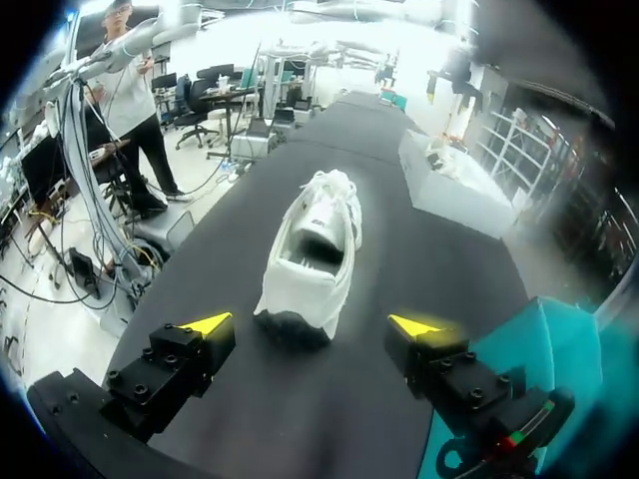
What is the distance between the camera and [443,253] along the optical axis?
13.25 inches

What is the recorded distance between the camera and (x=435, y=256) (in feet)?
1.081

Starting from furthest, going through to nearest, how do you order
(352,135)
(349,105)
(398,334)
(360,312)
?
1. (349,105)
2. (352,135)
3. (360,312)
4. (398,334)

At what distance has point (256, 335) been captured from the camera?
0.692 ft

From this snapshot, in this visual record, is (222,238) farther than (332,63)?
No

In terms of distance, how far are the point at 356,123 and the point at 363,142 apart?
1.053 feet

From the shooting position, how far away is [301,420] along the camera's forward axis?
15.0cm

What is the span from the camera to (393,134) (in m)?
0.898

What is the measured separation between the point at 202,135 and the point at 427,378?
359.4 centimetres

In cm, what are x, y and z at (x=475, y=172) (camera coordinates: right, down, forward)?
(57.4, -24.2, 54.9)

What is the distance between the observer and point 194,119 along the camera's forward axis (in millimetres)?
2184

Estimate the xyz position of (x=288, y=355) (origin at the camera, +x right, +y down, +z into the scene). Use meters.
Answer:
(-0.026, 0.123, 0.200)

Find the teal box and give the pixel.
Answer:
(589, 369)

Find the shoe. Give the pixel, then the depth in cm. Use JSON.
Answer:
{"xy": [315, 249], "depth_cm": 24.0}

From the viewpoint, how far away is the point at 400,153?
63.6cm

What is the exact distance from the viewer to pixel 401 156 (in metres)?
0.616

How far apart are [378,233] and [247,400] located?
31.7 centimetres

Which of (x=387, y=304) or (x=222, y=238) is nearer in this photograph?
(x=387, y=304)

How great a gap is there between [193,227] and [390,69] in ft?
5.941
